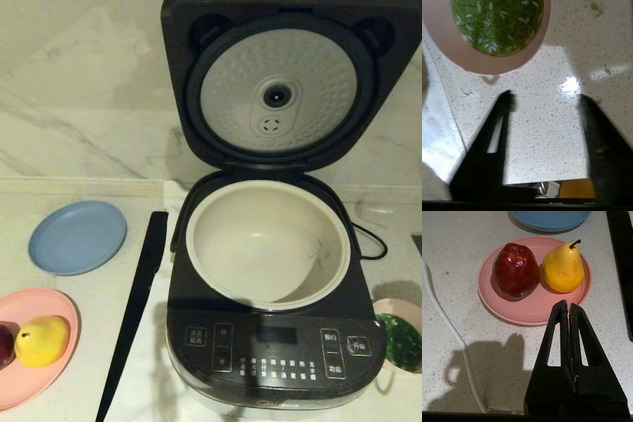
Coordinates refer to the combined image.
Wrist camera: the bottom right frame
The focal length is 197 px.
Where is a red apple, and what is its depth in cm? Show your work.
Pixel: (516, 274)
Opposite edges: (496, 256), (536, 286)
Span in pixels = √((536 − 496)² + (286 − 256)²) = 50 px
True span ≈ 7.2 cm
Distance from the camera = focal length × true span ÷ span in pixels = 197 × 7.2 ÷ 50 = 28.4 cm
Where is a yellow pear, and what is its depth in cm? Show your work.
Pixel: (563, 267)
Opposite edges: (557, 247), (568, 292)
Span in pixels = √((568 − 557)² + (292 − 247)²) = 46 px
True span ≈ 7.1 cm
Distance from the camera = focal length × true span ÷ span in pixels = 197 × 7.1 ÷ 46 = 30.4 cm
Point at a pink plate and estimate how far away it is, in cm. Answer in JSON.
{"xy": [534, 310], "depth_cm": 31.7}
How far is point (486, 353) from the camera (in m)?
0.287
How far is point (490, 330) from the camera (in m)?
0.305
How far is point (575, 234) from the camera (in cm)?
42.6
